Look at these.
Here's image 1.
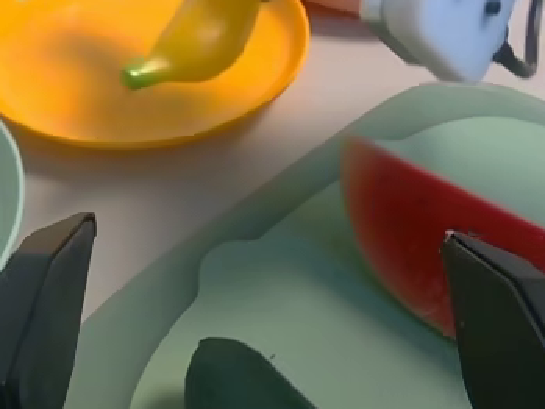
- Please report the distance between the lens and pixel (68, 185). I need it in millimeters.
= 314
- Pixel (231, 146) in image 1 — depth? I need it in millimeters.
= 335
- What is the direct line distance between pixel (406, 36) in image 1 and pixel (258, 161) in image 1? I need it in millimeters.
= 140
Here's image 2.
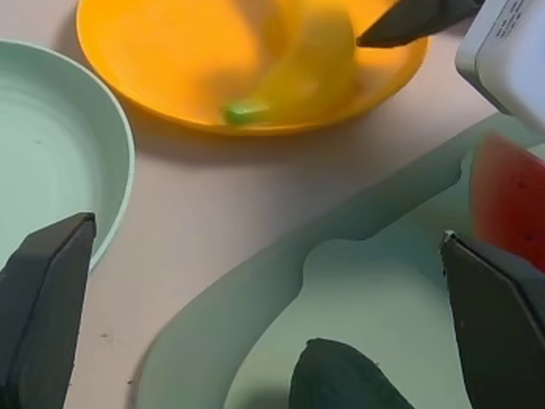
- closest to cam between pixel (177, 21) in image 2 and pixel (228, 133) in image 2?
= pixel (228, 133) in image 2
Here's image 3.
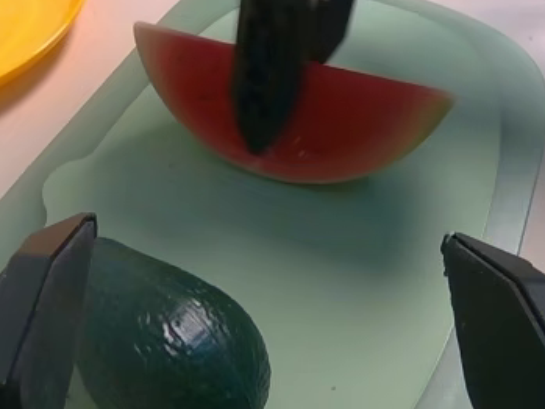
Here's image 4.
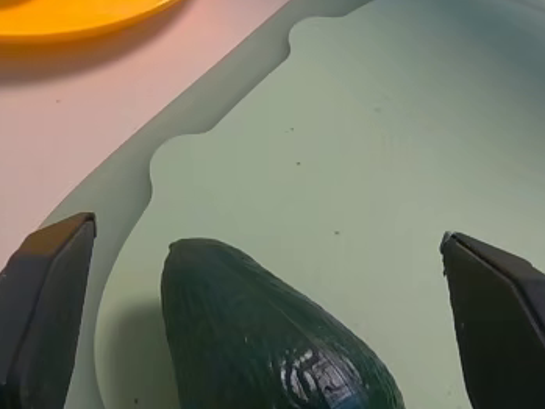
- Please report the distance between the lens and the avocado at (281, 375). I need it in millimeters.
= 146
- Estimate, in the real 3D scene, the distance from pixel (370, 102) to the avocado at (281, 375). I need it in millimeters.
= 172
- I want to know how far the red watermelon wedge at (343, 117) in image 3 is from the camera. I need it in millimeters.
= 249
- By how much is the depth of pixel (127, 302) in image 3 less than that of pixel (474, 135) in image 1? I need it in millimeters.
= 160
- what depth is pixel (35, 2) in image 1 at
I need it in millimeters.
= 395
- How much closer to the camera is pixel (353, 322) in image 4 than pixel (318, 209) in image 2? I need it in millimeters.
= 70
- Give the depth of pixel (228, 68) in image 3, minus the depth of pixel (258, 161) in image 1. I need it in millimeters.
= -73
